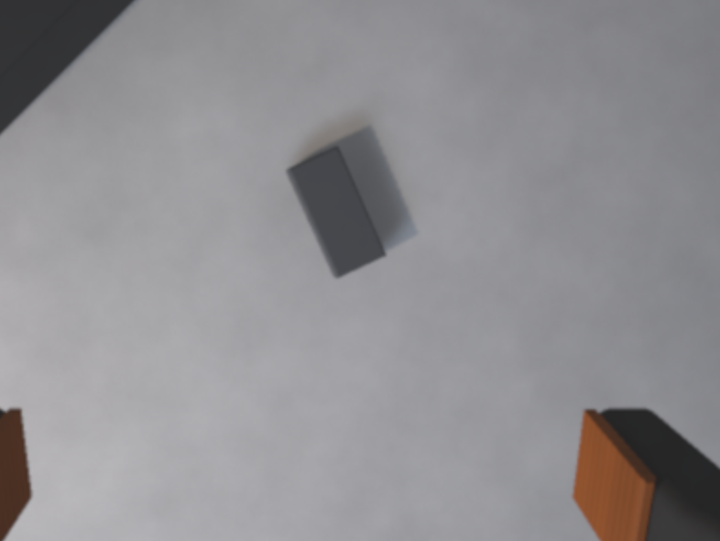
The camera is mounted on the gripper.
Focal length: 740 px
| the spot at (350, 303) observed depth | 37.1 cm. |
| the block at (336, 211) z distance from camera | 35.0 cm. |
| the spot at (85, 486) camera depth | 35.4 cm. |
